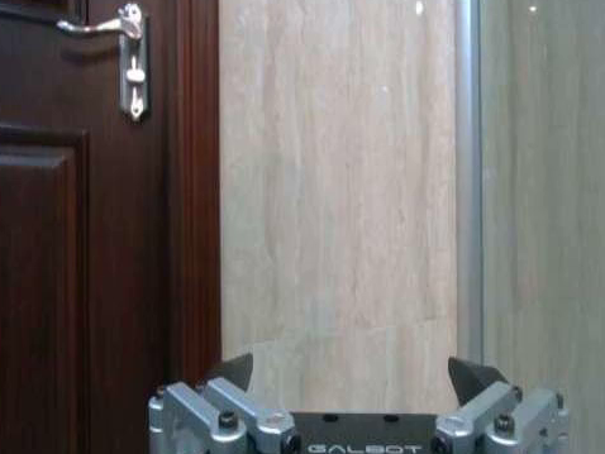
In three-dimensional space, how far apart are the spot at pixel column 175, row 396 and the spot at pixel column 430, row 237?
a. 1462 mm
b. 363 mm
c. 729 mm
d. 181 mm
c
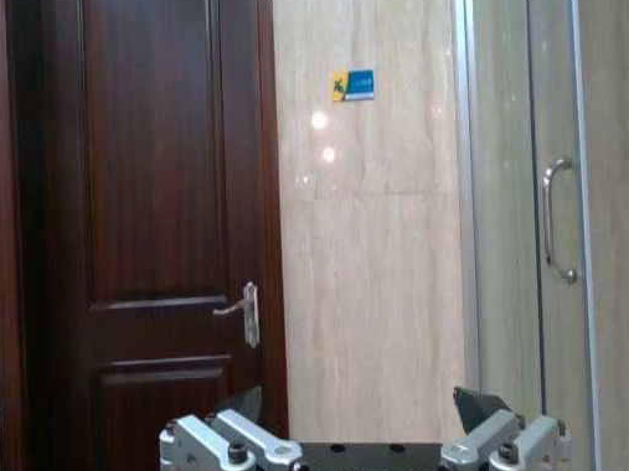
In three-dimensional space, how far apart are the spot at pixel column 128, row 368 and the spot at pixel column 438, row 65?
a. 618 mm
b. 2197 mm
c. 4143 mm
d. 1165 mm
d
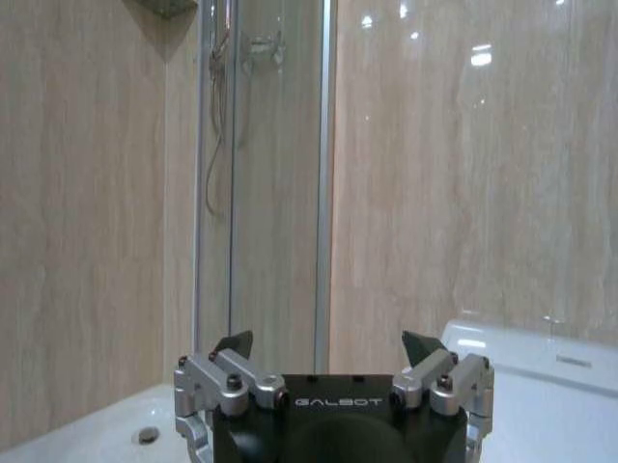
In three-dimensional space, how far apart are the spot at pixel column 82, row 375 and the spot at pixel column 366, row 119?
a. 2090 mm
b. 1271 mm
b
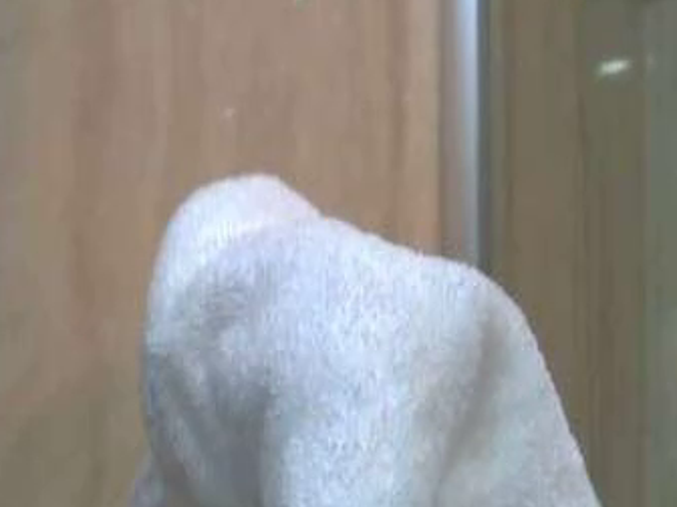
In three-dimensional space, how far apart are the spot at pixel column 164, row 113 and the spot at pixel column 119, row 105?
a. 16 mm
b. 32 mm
b
